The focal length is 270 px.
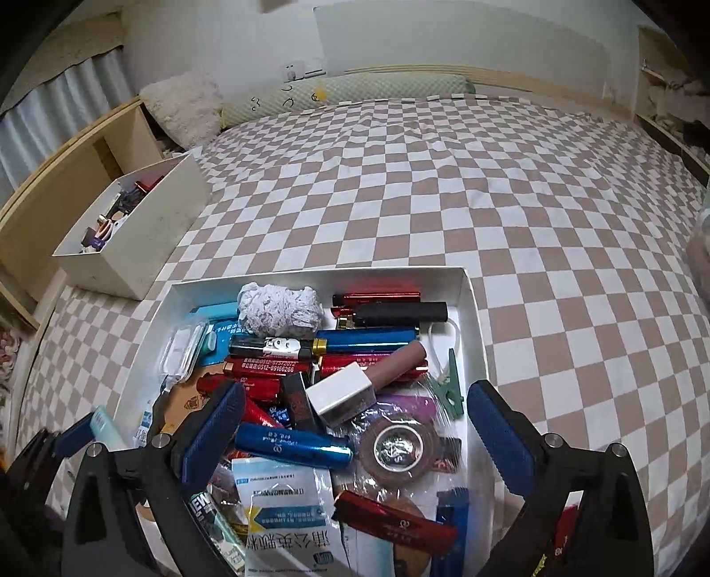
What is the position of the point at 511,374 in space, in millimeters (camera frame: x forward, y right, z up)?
(193, 125, -56)

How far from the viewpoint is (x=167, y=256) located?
0.380 m

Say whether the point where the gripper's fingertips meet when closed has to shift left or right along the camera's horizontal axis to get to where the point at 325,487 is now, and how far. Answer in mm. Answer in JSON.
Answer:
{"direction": "left", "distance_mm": 21}

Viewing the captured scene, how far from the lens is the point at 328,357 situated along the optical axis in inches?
8.34

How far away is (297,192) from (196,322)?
26.3cm

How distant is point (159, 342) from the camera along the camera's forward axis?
9.56 inches

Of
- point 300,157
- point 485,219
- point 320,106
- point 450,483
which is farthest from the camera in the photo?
point 320,106

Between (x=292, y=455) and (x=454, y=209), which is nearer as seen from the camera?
(x=292, y=455)

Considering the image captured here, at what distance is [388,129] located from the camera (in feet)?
1.677

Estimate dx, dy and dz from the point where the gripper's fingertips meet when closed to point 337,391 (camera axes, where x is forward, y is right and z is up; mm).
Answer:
(33, -13, -16)

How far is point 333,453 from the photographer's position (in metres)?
0.149

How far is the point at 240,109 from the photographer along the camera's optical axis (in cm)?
73.5

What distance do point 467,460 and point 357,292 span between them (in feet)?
0.537

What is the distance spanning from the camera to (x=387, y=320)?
22.2 centimetres

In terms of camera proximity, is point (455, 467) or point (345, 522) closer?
point (345, 522)

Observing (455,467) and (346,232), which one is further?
(346,232)

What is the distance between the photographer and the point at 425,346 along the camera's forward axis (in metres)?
0.211

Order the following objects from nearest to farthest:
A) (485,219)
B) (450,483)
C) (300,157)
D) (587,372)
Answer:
(450,483) → (587,372) → (485,219) → (300,157)

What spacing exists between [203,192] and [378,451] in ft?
1.734

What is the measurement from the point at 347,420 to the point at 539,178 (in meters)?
0.451

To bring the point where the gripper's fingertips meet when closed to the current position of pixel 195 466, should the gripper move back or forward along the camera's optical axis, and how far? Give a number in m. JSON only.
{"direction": "back", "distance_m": 0.067}

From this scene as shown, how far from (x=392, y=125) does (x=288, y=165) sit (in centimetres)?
26.1

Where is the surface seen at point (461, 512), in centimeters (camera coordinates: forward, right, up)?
(13.3, 6.8, -13.6)

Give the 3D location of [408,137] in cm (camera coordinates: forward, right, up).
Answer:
(46.8, 10.2, 33.6)

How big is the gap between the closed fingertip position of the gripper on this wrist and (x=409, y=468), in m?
0.066

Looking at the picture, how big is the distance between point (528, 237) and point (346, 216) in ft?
0.764

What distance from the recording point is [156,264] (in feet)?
1.173
